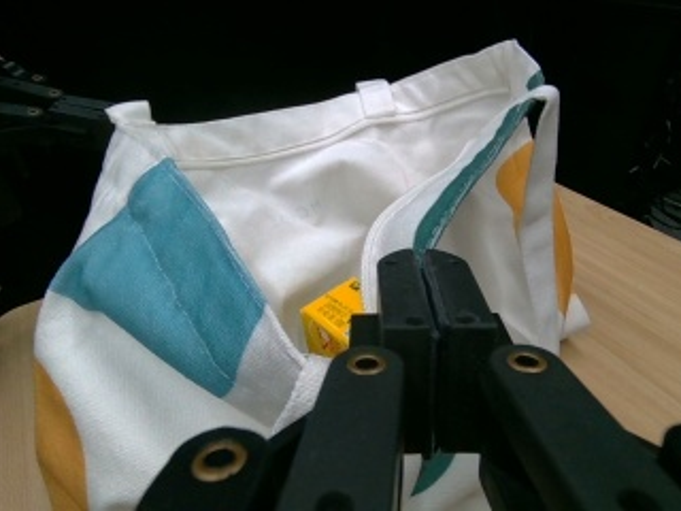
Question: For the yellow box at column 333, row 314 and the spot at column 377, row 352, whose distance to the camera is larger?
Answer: yellow box at column 333, row 314

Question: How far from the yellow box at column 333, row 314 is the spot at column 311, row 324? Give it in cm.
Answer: 1.5

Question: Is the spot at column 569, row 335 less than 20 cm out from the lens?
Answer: No

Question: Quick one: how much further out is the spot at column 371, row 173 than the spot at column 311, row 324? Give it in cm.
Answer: 5.7

